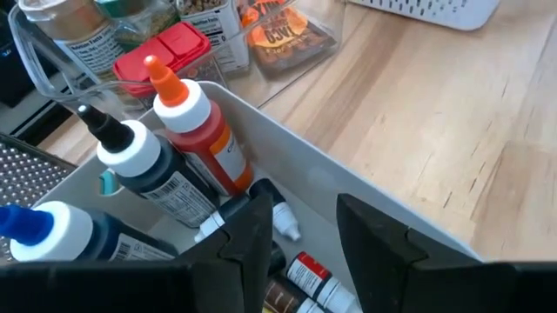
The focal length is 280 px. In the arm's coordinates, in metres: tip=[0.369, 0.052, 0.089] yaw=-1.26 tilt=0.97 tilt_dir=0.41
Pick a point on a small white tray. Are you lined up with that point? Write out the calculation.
Small white tray: at (365, 188)
Where the gripper would land if lowered straight down: (316, 262)
Offset right in the picture: about 0.027 m
Offset up in the picture: about 0.015 m
Picture right, in the arm's axes = (cos(yaw), sin(yaw)) = (cos(-1.26), sin(-1.26)) = (0.306, -0.952)
Picture up, in the arm's axes = (-sin(yaw), cos(yaw)) = (0.952, 0.306)
Move = offset right * picture right + offset up * picture up = 0.027 * (0.306, -0.952) + 0.015 * (0.952, 0.306) = (0.023, -0.021) m
New position = tip + move = (0.369, 0.052) + (0.023, -0.021) = (0.392, 0.031) m
Distance to move = sqrt(0.023^2 + (-0.021)^2) = 0.031 m
Lined up (within 0.02 m)? 0.031 >= 0.02, so no
